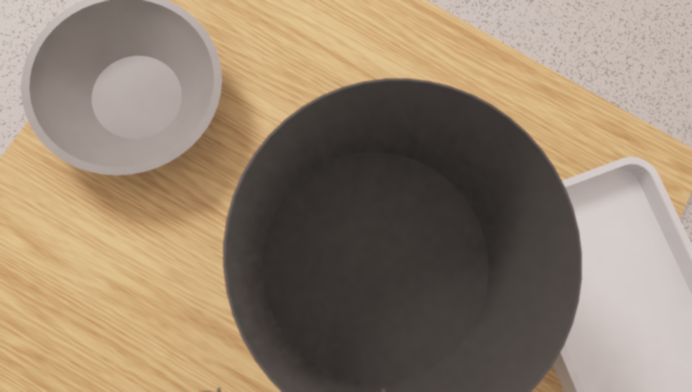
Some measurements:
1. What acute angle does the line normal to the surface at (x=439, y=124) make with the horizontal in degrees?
4 deg.
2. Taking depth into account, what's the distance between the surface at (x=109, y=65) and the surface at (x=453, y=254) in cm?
22 centimeters.
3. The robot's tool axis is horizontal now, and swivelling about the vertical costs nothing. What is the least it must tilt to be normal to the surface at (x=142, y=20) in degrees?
43 deg.
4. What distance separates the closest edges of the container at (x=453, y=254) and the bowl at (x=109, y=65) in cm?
5 centimeters.
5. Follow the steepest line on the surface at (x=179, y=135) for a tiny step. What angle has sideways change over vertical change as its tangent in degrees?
44 deg.
